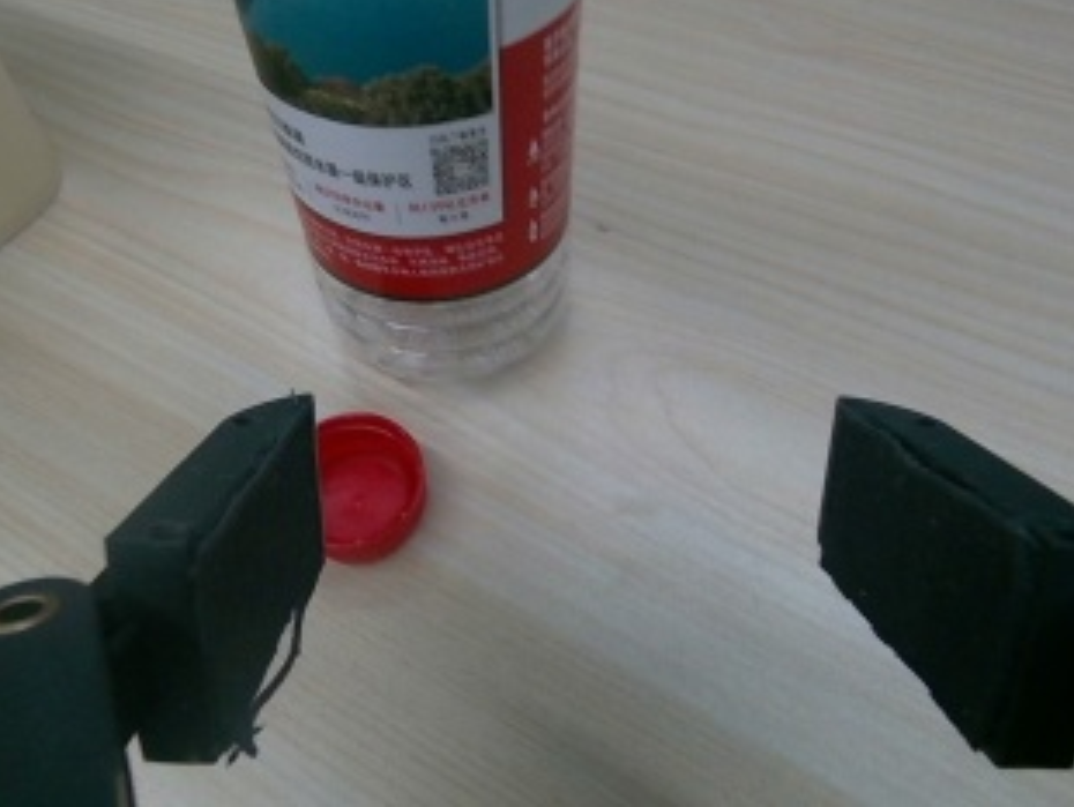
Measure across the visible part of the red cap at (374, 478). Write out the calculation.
Real size ≈ 3.3 cm
Opposite edges: (374, 413), (374, 559)
Apparent size = 559 - 413 = 146 px
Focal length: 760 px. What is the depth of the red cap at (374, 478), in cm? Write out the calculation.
Depth = focal length * real size / apparent size = 760 * 3.3 / 146 = 17.2 cm
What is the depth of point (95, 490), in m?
0.176
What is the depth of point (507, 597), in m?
0.158
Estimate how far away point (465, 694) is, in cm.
14.8
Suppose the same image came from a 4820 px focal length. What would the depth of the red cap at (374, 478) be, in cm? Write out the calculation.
Depth = focal length * real size / apparent size = 4820 * 3.3 / 146 = 108.9 cm
